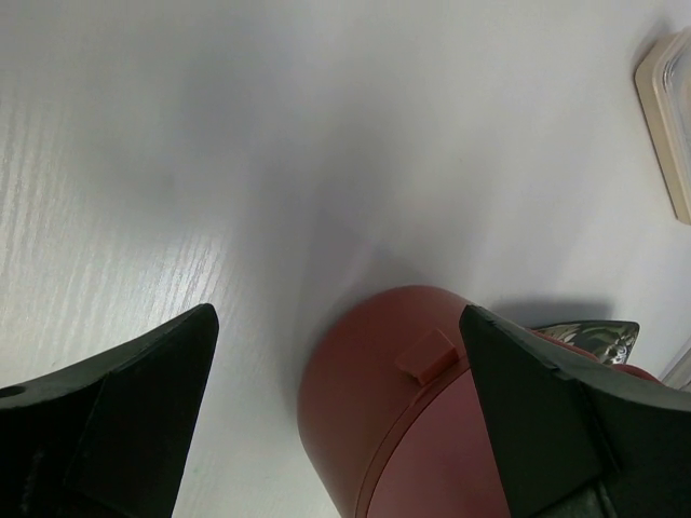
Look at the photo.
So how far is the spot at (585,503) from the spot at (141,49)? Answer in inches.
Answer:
Somewhere around 8.1 inches.
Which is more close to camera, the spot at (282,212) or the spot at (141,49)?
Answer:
Looks like the spot at (141,49).
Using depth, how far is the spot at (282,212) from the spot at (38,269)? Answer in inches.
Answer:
Approximately 4.3 inches.
